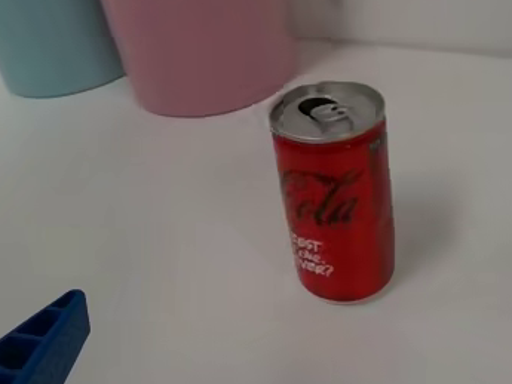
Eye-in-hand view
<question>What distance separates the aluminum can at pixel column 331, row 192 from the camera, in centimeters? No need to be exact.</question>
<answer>26 centimeters</answer>
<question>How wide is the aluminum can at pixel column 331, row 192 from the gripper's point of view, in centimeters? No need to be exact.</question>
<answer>5 centimeters</answer>
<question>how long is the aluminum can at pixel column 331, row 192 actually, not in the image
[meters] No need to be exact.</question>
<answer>0.11 meters</answer>
